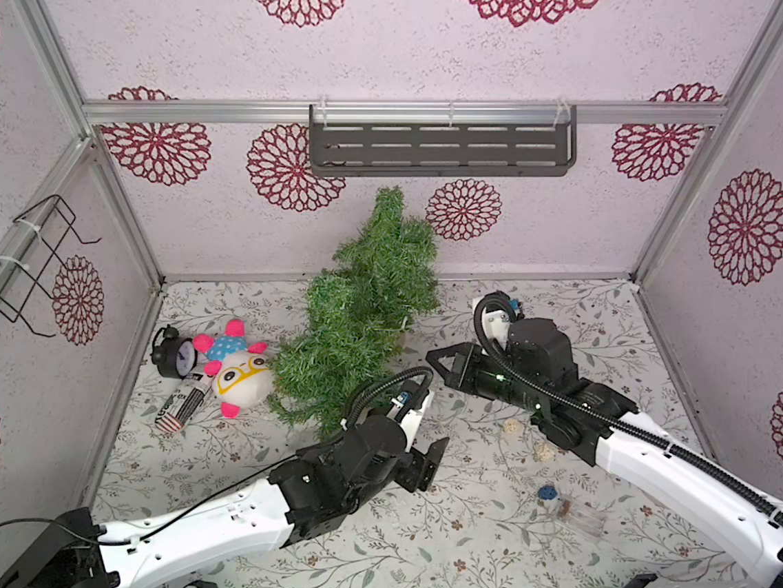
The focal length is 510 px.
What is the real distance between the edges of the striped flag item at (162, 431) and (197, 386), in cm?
10.0
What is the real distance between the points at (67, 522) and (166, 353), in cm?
59.2
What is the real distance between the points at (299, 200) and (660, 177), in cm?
77.0
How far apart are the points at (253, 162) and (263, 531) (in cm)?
76.6
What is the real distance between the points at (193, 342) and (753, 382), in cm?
106.0
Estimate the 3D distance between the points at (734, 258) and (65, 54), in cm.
126.2
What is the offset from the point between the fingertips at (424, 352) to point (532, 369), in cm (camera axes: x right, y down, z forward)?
11.1, 1.1, -16.8
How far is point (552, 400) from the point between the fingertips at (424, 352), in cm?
22.1
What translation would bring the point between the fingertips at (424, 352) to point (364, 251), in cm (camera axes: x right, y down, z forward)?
-9.3, -17.2, 14.0
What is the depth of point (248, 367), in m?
0.977
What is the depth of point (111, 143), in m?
1.002
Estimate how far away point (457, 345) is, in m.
0.715
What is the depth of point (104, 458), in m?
0.961
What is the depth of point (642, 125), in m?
0.996
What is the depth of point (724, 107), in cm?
93.8
